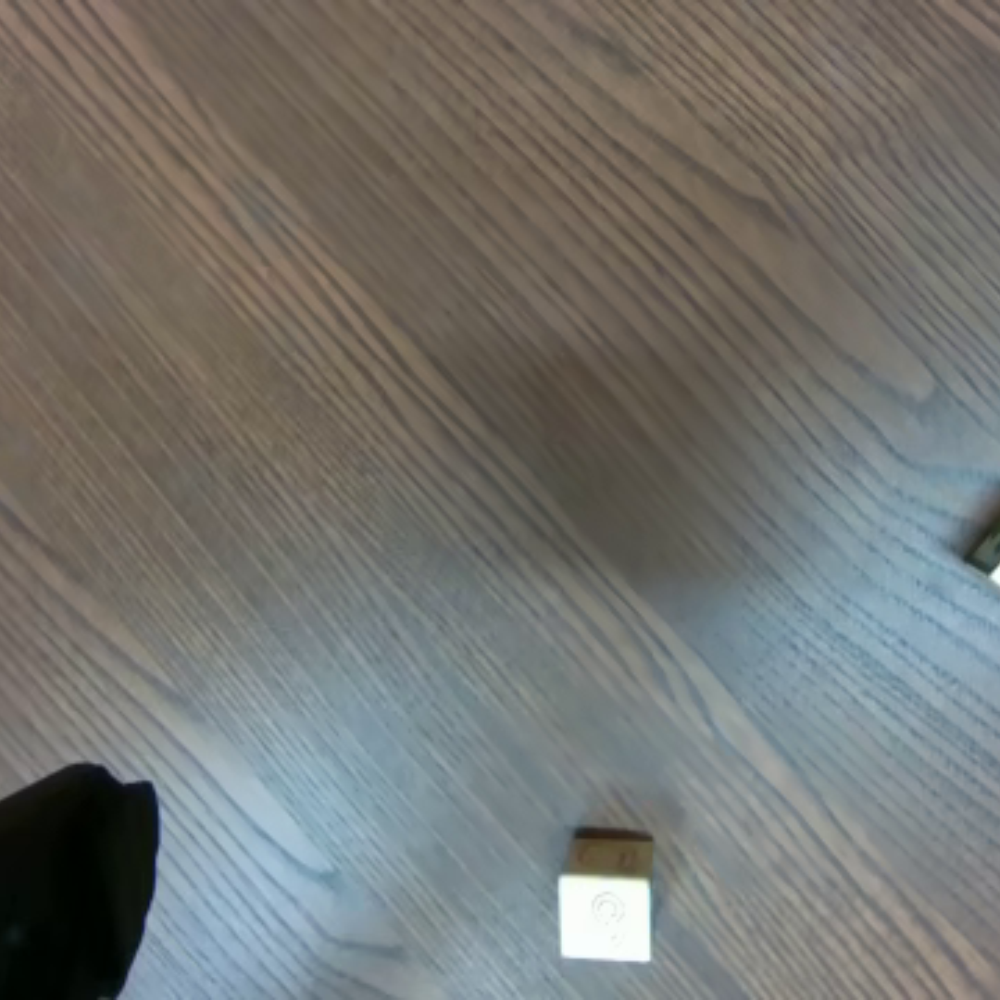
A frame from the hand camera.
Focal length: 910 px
Operator: Camera view: the small pale cube seen at (606, 895) left or right of the gripper?
Robot: Right.
Operator: Moving forward 20 cm along where it's aimed, does the hand stay short of the small pale cube seen at (606, 895)?
Robot: No.
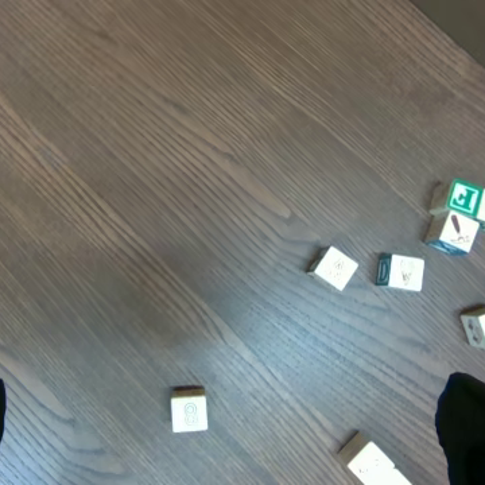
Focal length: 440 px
Operator: Camera view: the scattered cubes seen at (403, 271) left or right of the gripper?
Robot: Right.
Operator: Moving forward 42 cm along where it's aimed, does the hand stay short of the scattered cubes seen at (403, 271)?
Robot: No.
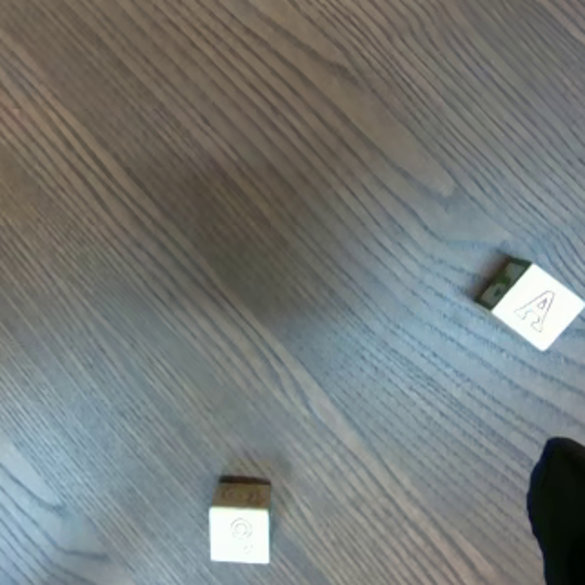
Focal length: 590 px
Operator: Camera view: the small pale cube seen at (240, 520) left or right of the gripper?
Robot: Right.
Operator: Moving forward 30 cm along where it's aimed, does the hand stay short of the small pale cube seen at (240, 520)?
Robot: No.
